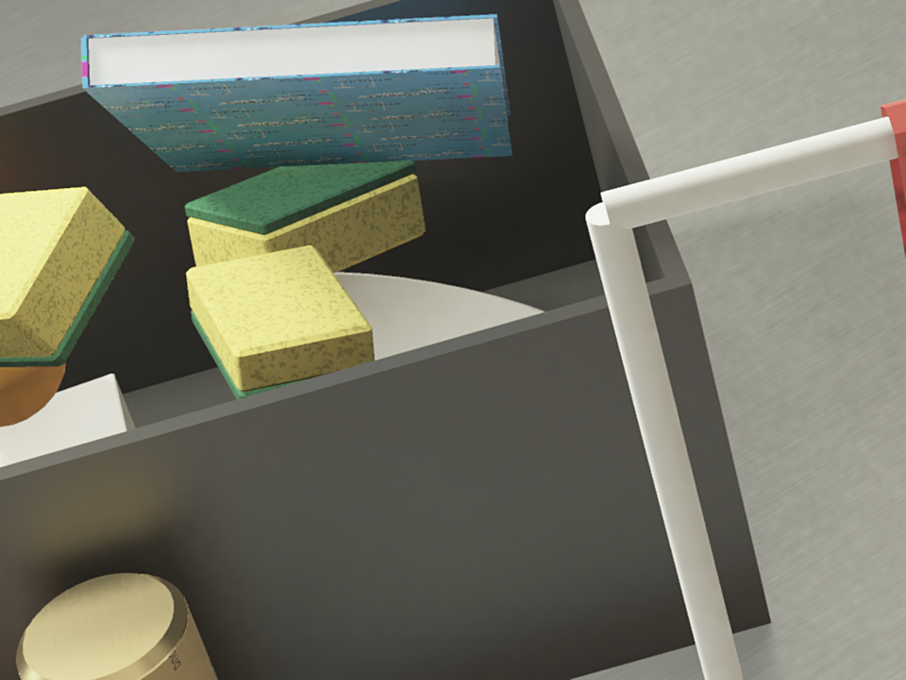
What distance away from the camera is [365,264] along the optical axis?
1247 millimetres

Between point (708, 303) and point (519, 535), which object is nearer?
point (519, 535)

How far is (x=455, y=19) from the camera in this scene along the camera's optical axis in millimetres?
929

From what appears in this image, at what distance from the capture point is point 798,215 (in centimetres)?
125.5

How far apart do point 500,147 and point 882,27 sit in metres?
0.346

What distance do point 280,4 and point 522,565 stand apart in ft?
2.254

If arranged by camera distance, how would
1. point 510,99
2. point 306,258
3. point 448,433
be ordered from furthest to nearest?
point 510,99
point 306,258
point 448,433

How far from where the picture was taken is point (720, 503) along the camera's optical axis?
3.231 ft

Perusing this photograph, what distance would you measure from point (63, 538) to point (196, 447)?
0.064 metres

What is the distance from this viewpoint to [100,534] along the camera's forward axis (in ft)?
3.128

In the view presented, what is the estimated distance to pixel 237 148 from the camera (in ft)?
3.597

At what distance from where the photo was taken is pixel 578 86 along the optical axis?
116.8 centimetres

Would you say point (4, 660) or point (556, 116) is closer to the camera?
point (4, 660)

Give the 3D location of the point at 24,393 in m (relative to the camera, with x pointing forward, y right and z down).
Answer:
(1.130, -0.192, 0.024)

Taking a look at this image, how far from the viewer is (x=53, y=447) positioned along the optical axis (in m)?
1.139

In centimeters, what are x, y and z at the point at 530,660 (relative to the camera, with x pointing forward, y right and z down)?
(101.5, 3.1, 12.9)

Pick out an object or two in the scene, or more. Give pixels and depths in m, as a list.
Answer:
- sponge (310,213): 1.114 m

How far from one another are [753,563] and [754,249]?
273 mm
